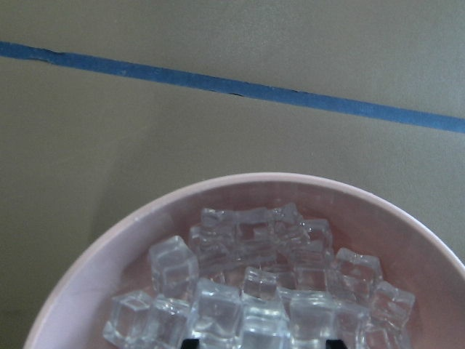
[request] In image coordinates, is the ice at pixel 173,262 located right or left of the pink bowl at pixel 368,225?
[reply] left
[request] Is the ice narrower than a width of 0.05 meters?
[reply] yes
